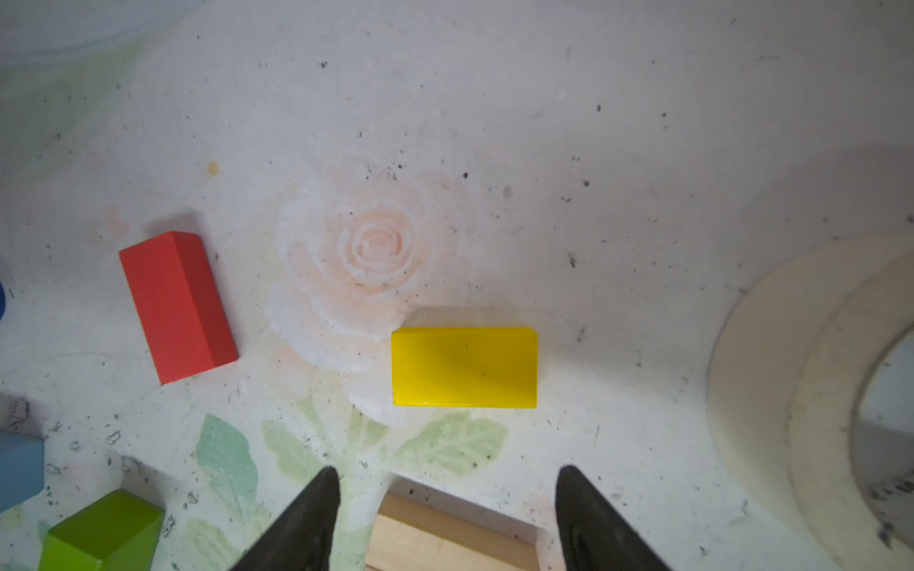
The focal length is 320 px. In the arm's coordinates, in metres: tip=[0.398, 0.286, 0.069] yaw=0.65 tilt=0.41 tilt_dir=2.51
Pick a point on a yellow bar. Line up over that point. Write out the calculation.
Yellow bar: pixel (464, 367)
Going straight down, the gripper lands at: (460, 408)
Gap right in the image ~ 0.003 m
Gap up in the image ~ 0.022 m
Image right, in the arm's axes = (cos(yaw), sin(yaw)) = (cos(0.65), sin(0.65)) = (0.796, 0.605)
Image up, in the arm's axes = (-sin(yaw), cos(yaw)) = (-0.605, 0.796)
Move = gap right * image right + gap up * image up = 0.003 * (0.796, 0.605) + 0.022 * (-0.605, 0.796) = (-0.011, 0.019) m
Goal = tip + move = (0.398, 0.286) + (-0.011, 0.019) = (0.387, 0.305) m
Distance to move = sqrt((-0.011)**2 + 0.019**2) = 0.022 m
Lined up before the move (within 0.02 m)? 0.022 >= 0.02, so no
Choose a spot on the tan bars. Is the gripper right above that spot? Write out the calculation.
Tan bars: pixel (445, 538)
Going straight down, the gripper lands at: (460, 408)
Gap right in the image ~ -0.005 m
Gap up in the image ~ -0.050 m
Image right, in the arm's axes = (cos(yaw), sin(yaw)) = (cos(0.65), sin(0.65)) = (0.796, 0.605)
Image up, in the arm's axes = (-sin(yaw), cos(yaw)) = (-0.605, 0.796)
Move = gap right * image right + gap up * image up = -0.005 * (0.796, 0.605) + (-0.050) * (-0.605, 0.796) = (0.026, -0.043) m
Goal = tip + move = (0.398, 0.286) + (0.026, -0.043) = (0.424, 0.243) m
Distance to move = sqrt(0.026**2 + (-0.043)**2) = 0.050 m
Lined up (within 0.02 m)? 0.050 >= 0.02, so no
